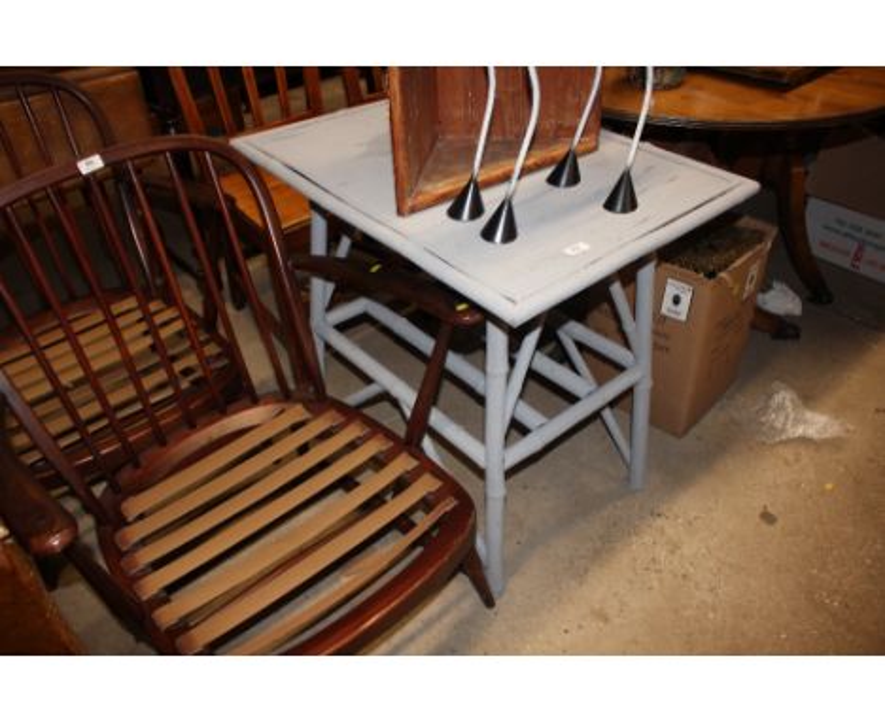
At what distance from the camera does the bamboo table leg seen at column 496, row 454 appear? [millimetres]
Around 1721 millimetres.
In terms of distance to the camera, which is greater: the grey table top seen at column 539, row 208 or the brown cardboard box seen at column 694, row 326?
The brown cardboard box is further.
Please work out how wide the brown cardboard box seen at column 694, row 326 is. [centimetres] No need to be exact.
30 centimetres, roughly.
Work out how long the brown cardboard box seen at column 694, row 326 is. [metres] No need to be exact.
Best guess, 0.48 metres.
